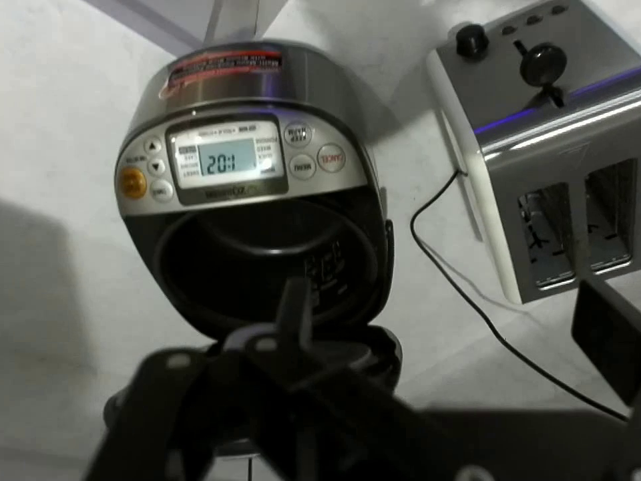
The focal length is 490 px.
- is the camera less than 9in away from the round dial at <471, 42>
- Nope
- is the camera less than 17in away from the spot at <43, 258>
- Nope
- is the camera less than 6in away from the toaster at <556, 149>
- Nope
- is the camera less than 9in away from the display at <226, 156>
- Nope
